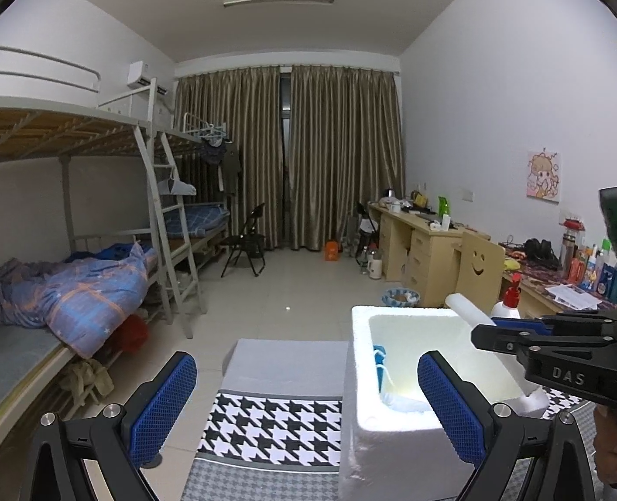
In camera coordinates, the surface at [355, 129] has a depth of 3.49 meters.
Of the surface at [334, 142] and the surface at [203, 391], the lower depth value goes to the surface at [203, 391].
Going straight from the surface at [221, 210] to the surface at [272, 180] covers 0.83 meters.
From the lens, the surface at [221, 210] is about 3.44 meters away.
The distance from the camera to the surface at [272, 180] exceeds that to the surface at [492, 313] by 3.29 meters.
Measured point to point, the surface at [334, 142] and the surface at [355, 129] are 0.37 meters apart.
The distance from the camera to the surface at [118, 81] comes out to 1.97 meters.
